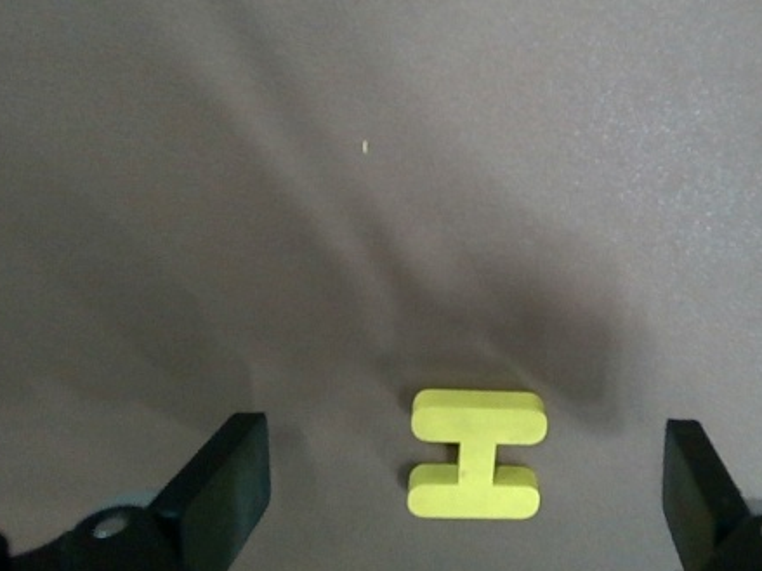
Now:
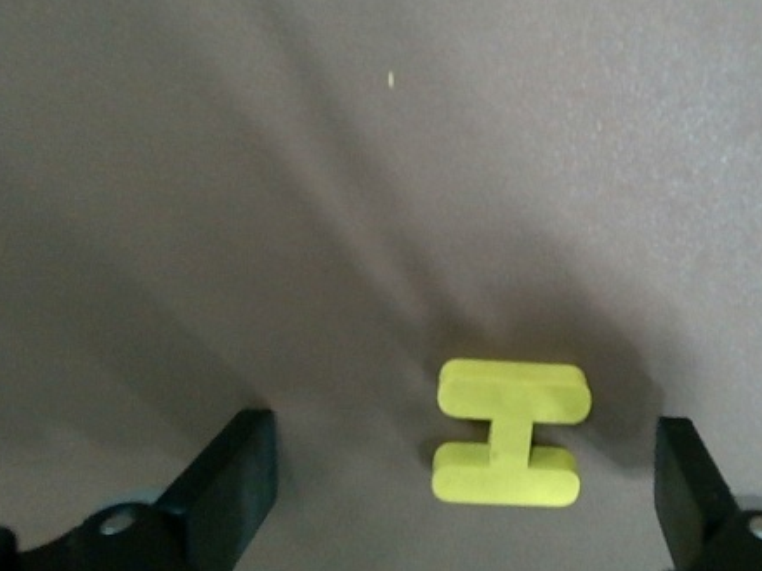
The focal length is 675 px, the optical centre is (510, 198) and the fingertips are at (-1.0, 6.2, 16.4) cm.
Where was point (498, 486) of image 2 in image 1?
[467, 502]
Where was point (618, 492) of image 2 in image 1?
[576, 503]
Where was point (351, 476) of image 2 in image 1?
[335, 475]
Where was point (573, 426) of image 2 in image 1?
[532, 446]
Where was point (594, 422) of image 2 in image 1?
[551, 440]
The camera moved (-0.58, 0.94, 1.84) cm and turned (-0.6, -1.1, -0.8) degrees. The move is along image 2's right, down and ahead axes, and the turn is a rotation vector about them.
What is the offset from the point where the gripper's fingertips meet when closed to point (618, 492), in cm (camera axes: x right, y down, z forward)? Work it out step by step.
Same point in image 1: (576, 503)
Lens distortion: small
Corrected for the turn = (576, 503) rotated by (0.6, 1.1, 0.8) degrees = (585, 496)
Shift in x = 585 - 618 = -33 px
Pixels from centre = 585 - 510 = 75 px
Depth = (focal length * move right - pixels from centre * move ahead) / shift = (675 * (-0.58) - 75 * 1.84) / (-33) = (-391.5 - 138) / (-33) = -529.5 / (-33) = 16.0 cm
Right of the camera = (x - centre x) * depth / focal length = (618 - 510) * 16.0 / 675 = 2.6 cm
Down from the camera = (y - centre y) * depth / focal length = (492 - 198) * 16.0 / 675 = 7.0 cm
From the fingertips = (right, down, depth) - fingertips = (2.6, 7.0, 16.0) - (-1.0, 6.2, 16.4) = (3.6, 0.8, -0.4) cm
Between the fingers? maybe
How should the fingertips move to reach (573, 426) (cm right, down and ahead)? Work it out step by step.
Same point in image 1: (532, 446)
Lens distortion: small
Corrected for the turn = (532, 446) rotated by (0.6, 1.1, 0.8) degrees = (541, 439)
Shift in x = 541 - 573 = -32 px
Pixels from centre = 541 - 510 = 31 px
Depth = (focal length * move right - pixels from centre * move ahead) / shift = (675 * (-0.58) - 31 * 1.84) / (-32) = (-391.5 - 57.04) / (-32) = -448.54 / (-32) = 14.0 cm
Right of the camera = (x - centre x) * depth / focal length = (573 - 510) * 14.0 / 675 = 1.3 cm
Down from the camera = (y - centre y) * depth / focal length = (426 - 198) * 14.0 / 675 = 4.7 cm
From the fingertips = (right, down, depth) - fingertips = (1.3, 4.7, 14.0) - (-1.0, 6.2, 16.4) = (2.3, -1.5, -2.4) cm
Between the fingers? maybe
